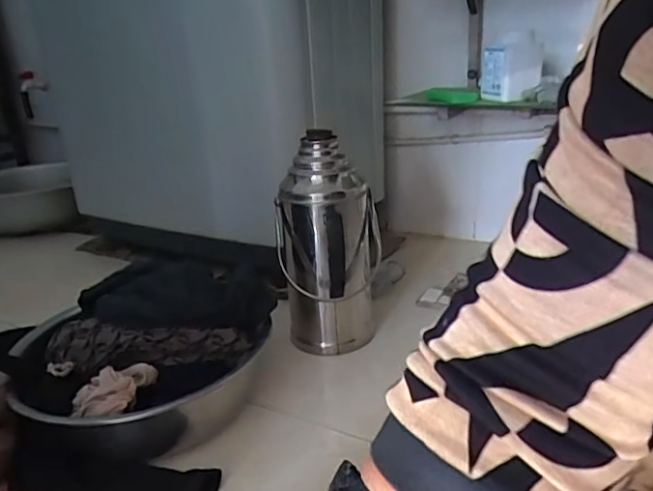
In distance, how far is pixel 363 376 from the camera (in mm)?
931

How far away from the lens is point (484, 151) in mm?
1312

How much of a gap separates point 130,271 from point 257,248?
1.354 ft

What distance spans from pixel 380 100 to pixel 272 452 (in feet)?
4.662

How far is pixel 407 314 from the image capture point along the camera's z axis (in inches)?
42.59

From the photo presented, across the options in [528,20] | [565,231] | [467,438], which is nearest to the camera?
[565,231]

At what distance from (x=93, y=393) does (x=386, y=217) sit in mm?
959

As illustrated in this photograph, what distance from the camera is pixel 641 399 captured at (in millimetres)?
217

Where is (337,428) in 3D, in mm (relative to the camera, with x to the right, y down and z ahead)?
(16, 270, 800)

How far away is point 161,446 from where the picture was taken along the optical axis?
28.76 inches

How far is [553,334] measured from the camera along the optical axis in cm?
21.3

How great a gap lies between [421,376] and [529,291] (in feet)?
0.208

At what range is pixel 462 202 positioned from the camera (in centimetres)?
143.7

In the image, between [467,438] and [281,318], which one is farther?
[281,318]

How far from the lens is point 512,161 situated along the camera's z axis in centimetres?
129.4

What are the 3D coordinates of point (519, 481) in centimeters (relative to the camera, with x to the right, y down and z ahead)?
(7.9, 9.7, 22.2)

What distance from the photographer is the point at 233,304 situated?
30.75 inches

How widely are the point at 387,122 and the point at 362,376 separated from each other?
28.31 inches

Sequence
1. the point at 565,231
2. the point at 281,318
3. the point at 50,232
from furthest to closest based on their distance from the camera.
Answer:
1. the point at 50,232
2. the point at 281,318
3. the point at 565,231

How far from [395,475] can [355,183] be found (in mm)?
668

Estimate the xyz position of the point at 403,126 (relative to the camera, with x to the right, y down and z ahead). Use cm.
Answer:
(19.6, -30.5, 138.8)

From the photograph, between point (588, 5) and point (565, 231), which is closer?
point (565, 231)

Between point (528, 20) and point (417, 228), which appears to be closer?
point (528, 20)
